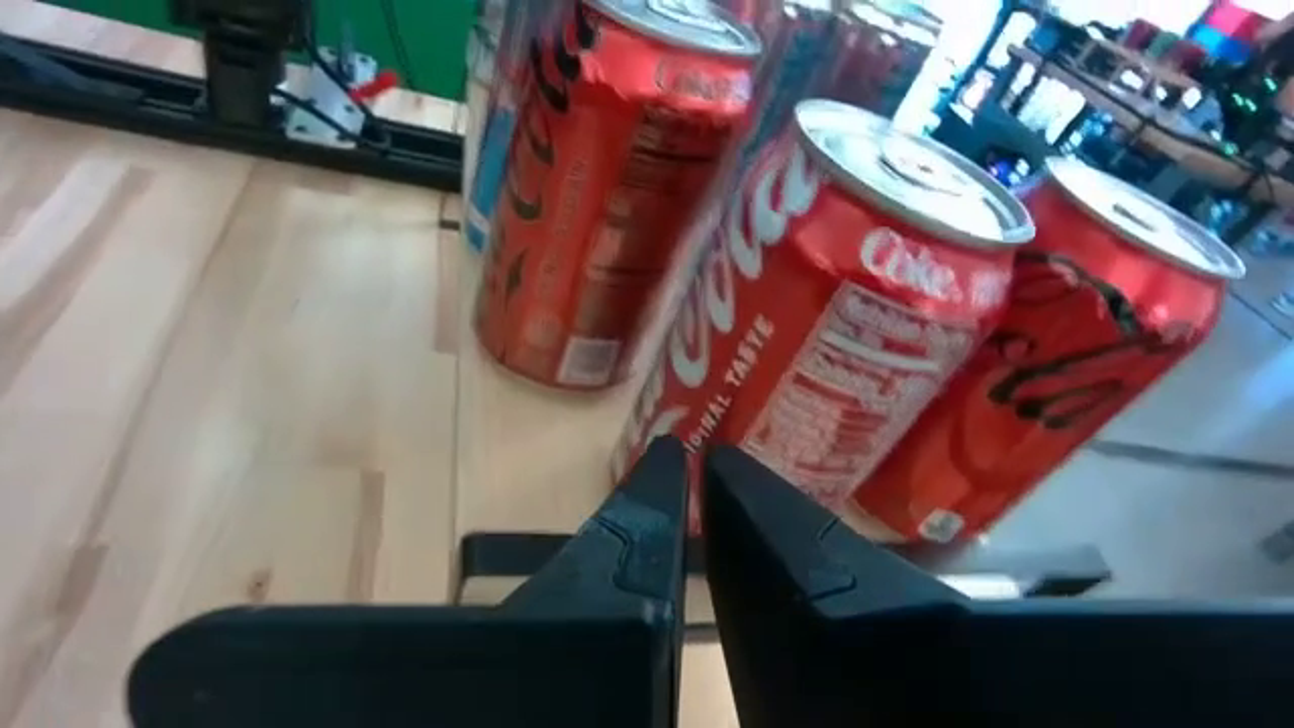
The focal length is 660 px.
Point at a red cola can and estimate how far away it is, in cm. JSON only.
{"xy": [635, 94], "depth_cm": 15.8}
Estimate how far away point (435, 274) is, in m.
0.486
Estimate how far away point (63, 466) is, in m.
0.299
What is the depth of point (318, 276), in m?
0.443
